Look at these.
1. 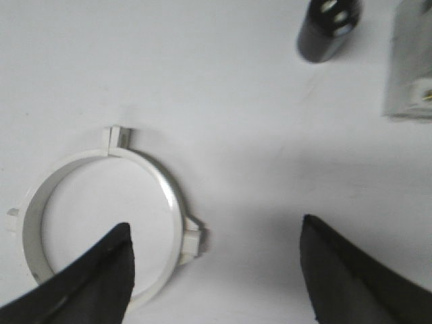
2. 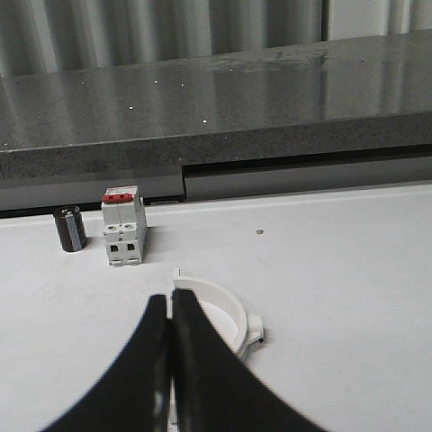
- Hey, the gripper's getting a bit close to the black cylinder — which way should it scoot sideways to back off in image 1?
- left
